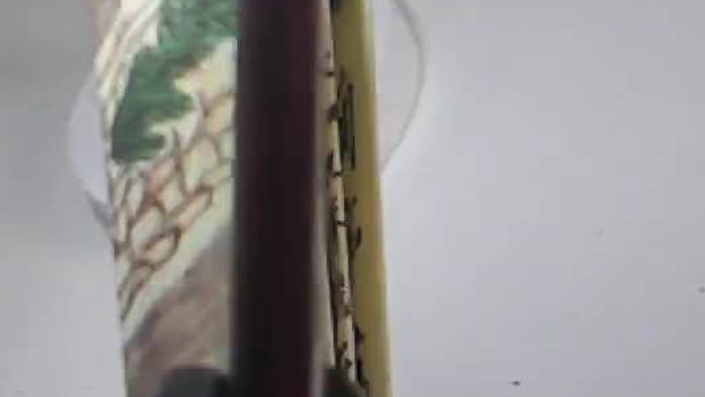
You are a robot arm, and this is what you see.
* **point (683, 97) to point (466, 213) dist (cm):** 8.2
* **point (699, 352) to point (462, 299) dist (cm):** 7.9
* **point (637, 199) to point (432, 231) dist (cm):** 7.0
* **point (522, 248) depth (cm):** 40.5
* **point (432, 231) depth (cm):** 42.6
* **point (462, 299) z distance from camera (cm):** 40.2
